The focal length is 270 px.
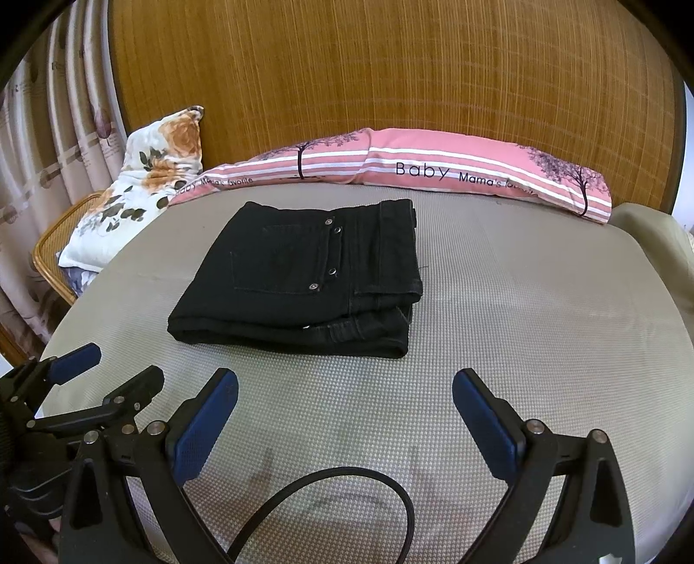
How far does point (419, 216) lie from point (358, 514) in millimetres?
383

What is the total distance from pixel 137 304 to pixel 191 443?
0.36 m

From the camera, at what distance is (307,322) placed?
0.22 metres

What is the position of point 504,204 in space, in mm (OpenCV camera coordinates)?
(295, -165, 413)

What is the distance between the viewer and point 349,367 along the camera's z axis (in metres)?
0.22

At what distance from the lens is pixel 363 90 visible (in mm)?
499

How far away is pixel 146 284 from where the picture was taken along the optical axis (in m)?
0.35

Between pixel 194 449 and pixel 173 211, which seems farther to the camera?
pixel 173 211

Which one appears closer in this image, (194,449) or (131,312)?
(194,449)

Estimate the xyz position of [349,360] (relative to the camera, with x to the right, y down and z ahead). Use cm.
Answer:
(0.4, 5.8, 22.7)

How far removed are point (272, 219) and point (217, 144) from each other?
1.892 ft

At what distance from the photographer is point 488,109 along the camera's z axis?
1.430 feet

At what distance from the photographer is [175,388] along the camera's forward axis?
214 mm

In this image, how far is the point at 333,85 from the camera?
1.648ft

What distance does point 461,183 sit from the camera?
418 mm

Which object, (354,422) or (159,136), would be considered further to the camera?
(159,136)

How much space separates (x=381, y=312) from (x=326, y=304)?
4.6cm

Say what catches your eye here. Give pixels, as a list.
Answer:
- black cable (342, 472)
